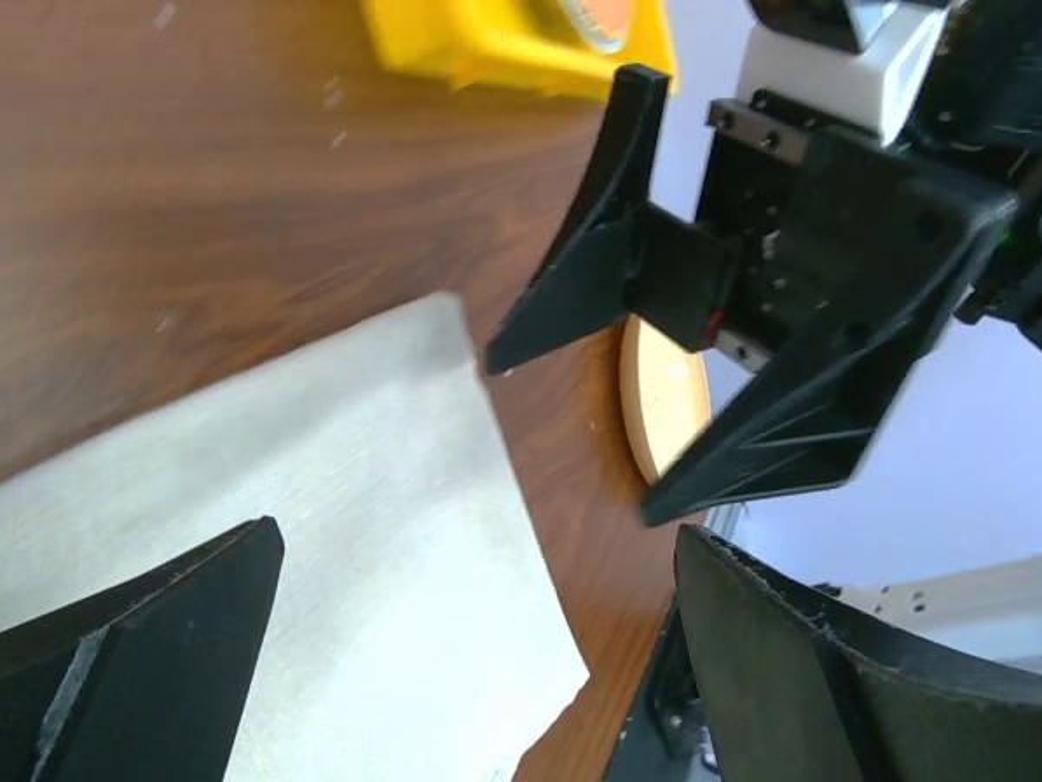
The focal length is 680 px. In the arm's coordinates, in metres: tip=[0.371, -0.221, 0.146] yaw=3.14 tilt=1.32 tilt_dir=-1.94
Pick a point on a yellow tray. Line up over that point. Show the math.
Yellow tray: at (463, 42)
Where the gripper would land: (152, 565)
Gap right in the picture ~ 0.078 m
Gap up in the picture ~ 0.242 m
Picture right, in the arm's axes = (cos(yaw), sin(yaw)) = (cos(3.14), sin(3.14)) = (-1.000, 0.002)
Picture up, in the arm's axes = (-sin(yaw), cos(yaw)) = (-0.002, -1.000)
Move = gap right * picture right + gap up * picture up = 0.078 * (-1.000, 0.002) + 0.242 * (-0.002, -1.000) = (-0.078, -0.242) m
New position = tip + move = (0.371, -0.221) + (-0.078, -0.242) = (0.293, -0.463) m
Length of the move = sqrt((-0.078)**2 + (-0.242)**2) = 0.254 m
Already lined up (within 0.02 m)? 0.254 >= 0.02, so no
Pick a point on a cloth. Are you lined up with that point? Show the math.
Cloth: at (421, 658)
Where the gripper would land: (152, 565)
Gap right in the picture ~ 0.136 m
Gap up in the picture ~ -0.034 m
Picture right, in the arm's axes = (cos(yaw), sin(yaw)) = (cos(3.14), sin(3.14)) = (-1.000, 0.002)
Picture up, in the arm's axes = (-sin(yaw), cos(yaw)) = (-0.002, -1.000)
Move = gap right * picture right + gap up * picture up = 0.136 * (-1.000, 0.002) + (-0.034) * (-0.002, -1.000) = (-0.136, 0.034) m
New position = tip + move = (0.371, -0.221) + (-0.136, 0.034) = (0.235, -0.187) m
Length of the move = sqrt((-0.136)**2 + 0.034**2) = 0.140 m
Lined up (within 0.02 m)? 0.140 >= 0.02, so no
